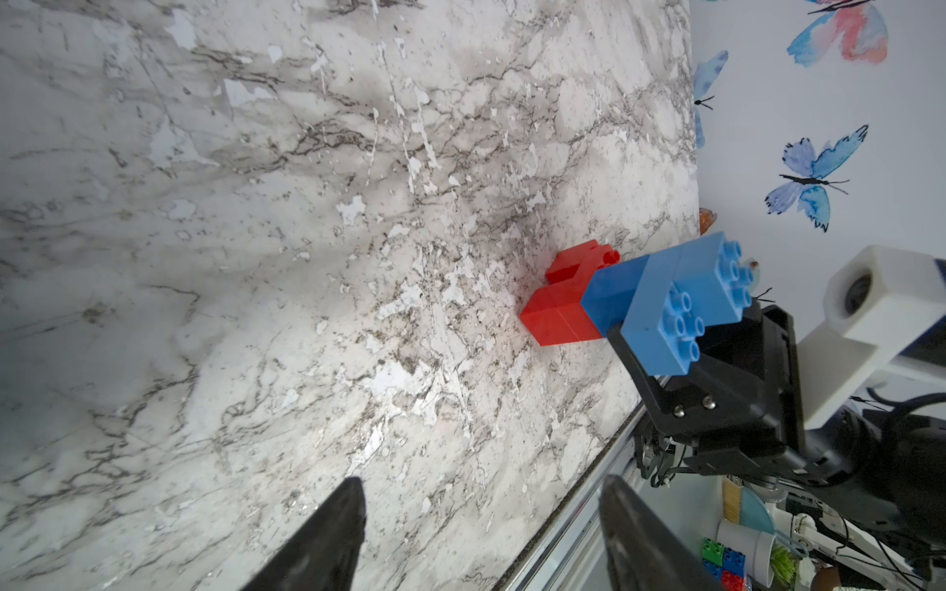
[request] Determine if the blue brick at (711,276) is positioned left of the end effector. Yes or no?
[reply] No.
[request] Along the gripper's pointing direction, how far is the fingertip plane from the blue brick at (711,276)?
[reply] 7.6 centimeters.
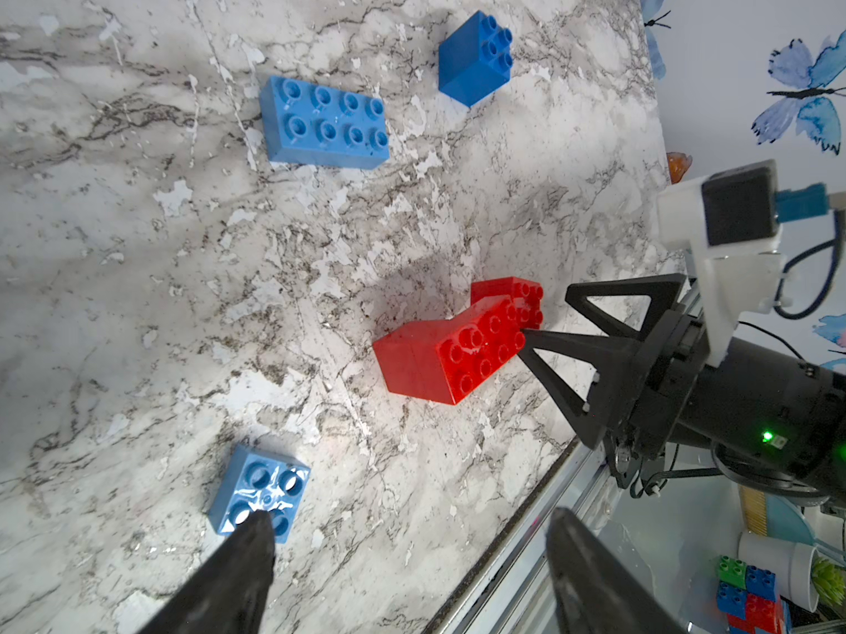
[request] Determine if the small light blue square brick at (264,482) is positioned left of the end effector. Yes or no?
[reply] Yes.
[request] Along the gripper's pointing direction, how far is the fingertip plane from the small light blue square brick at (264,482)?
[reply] 5.5 centimeters.
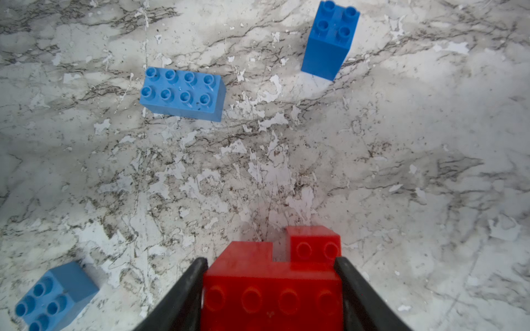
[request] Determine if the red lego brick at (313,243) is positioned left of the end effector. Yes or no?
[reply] No.
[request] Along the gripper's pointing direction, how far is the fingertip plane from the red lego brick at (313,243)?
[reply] 1.6 centimeters.
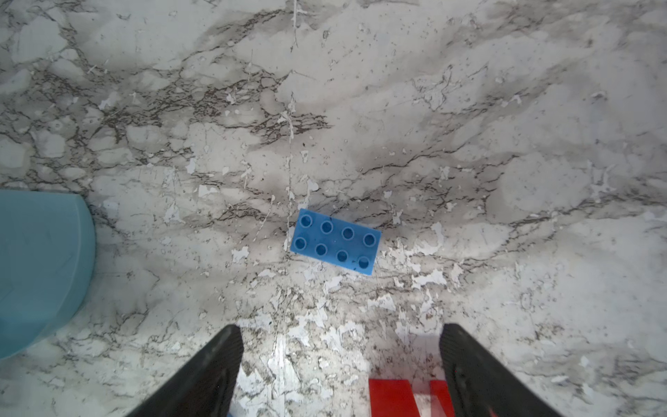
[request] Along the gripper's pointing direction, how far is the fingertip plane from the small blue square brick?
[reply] 8.3 centimeters.
